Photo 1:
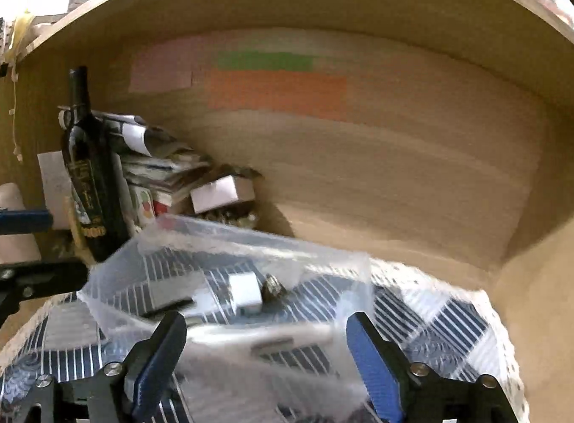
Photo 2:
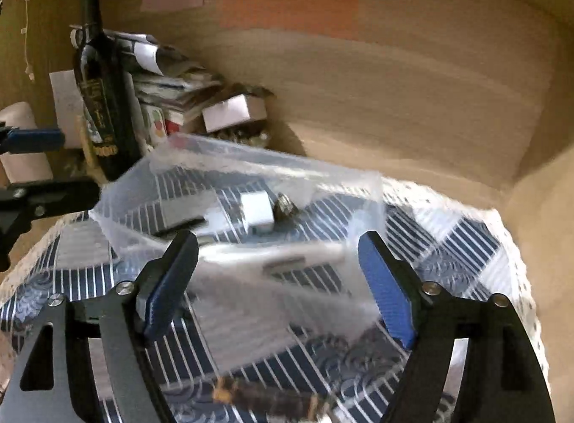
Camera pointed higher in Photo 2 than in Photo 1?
no
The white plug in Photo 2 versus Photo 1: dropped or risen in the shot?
risen
